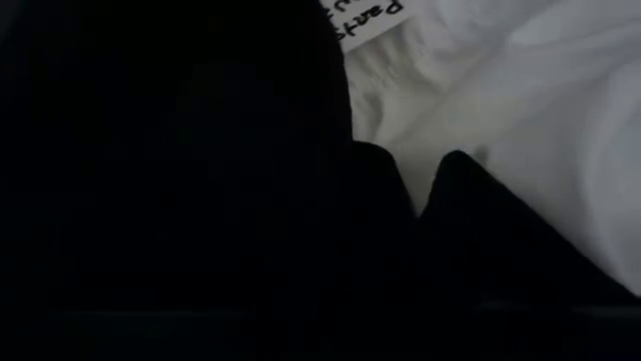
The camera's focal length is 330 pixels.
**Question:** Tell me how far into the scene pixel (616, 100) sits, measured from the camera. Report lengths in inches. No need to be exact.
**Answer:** The camera is 5 in from pixel (616, 100).

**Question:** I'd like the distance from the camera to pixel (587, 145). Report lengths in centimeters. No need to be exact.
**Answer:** About 14 cm.

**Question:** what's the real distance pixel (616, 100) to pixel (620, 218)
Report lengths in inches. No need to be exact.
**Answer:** I get 2 in.

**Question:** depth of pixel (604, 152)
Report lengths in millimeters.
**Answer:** Roughly 134 mm from the viewpoint.

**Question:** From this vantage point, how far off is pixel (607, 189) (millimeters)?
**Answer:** Estimated at 130 mm.

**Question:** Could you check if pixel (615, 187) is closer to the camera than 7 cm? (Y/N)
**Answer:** N.

